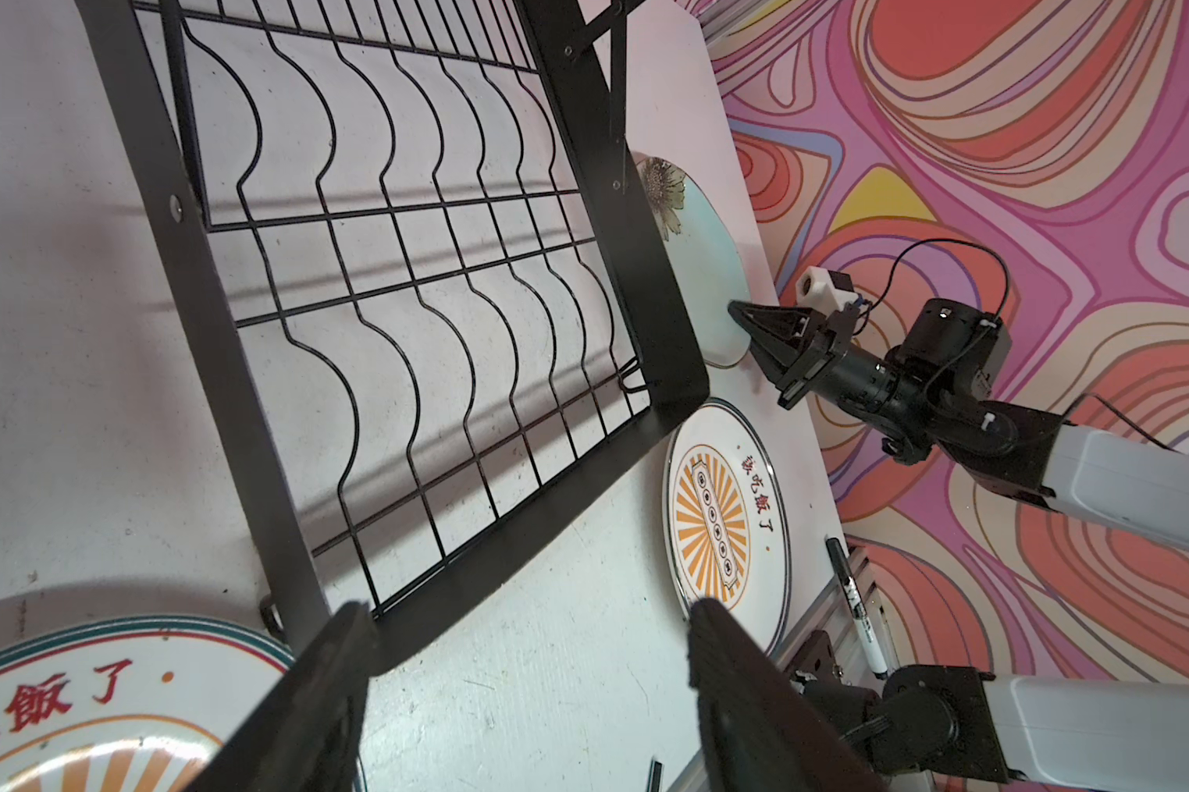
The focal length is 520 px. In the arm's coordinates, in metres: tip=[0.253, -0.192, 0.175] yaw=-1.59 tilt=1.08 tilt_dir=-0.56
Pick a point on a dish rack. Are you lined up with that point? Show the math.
Dish rack: at (425, 285)
Where the gripper would land if lowered straight down: (280, 607)
Error right in the picture ≈ 0.058 m
Error up in the picture ≈ 0.139 m
Picture right, in the arm's axes = (cos(yaw), sin(yaw)) = (cos(-1.59), sin(-1.59)) = (-0.019, -1.000)
Picture up, in the arm's axes = (-sin(yaw), cos(yaw)) = (1.000, -0.019)
Move = error right × picture right + error up × picture up = 0.058 × (-0.019, -1.000) + 0.139 × (1.000, -0.019) = (0.138, -0.061) m
New position = tip + move = (0.253, -0.192) + (0.138, -0.061) = (0.391, -0.253) m
Distance to move = √(0.138² + (-0.061)²) = 0.151 m
Lined up (within 0.02 m)? 0.151 ≥ 0.02, so no
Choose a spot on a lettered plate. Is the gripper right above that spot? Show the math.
Lettered plate: at (86, 721)
Where the gripper would land if lowered straight down: (280, 607)
Error right in the picture ≈ -0.039 m
Error up in the picture ≈ -0.030 m
Picture right, in the arm's axes = (cos(yaw), sin(yaw)) = (cos(-1.59), sin(-1.59)) = (-0.019, -1.000)
Picture up, in the arm's axes = (-sin(yaw), cos(yaw)) = (1.000, -0.019)
Move = error right × picture right + error up × picture up = -0.039 × (-0.019, -1.000) + (-0.030) × (1.000, -0.019) = (-0.029, 0.040) m
New position = tip + move = (0.253, -0.192) + (-0.029, 0.040) = (0.224, -0.152) m
Distance to move = √((-0.029)² + 0.040²) = 0.049 m
Lined up (within 0.02 m)? 0.049 ≥ 0.02, so no
